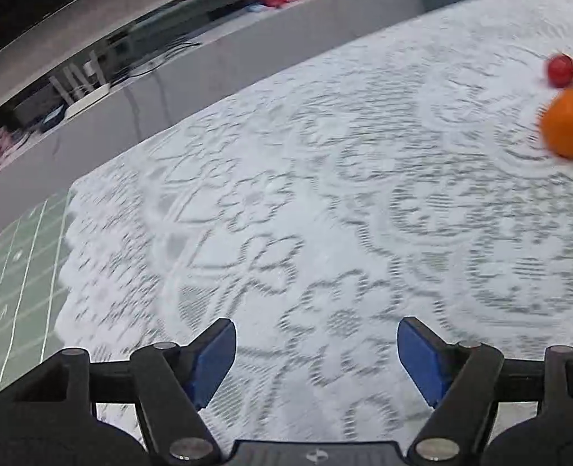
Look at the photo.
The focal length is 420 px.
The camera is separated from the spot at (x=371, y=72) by 424 millimetres.
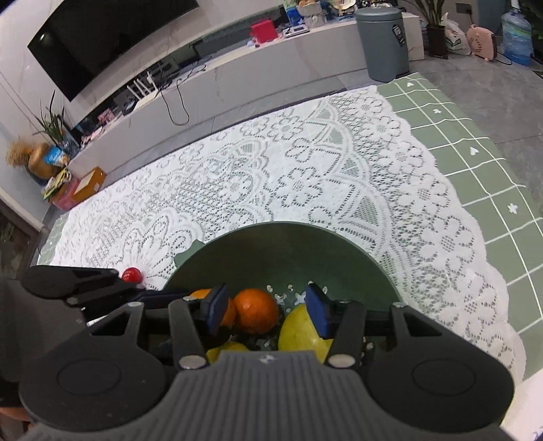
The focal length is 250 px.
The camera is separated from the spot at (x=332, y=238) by 173 millimetres.
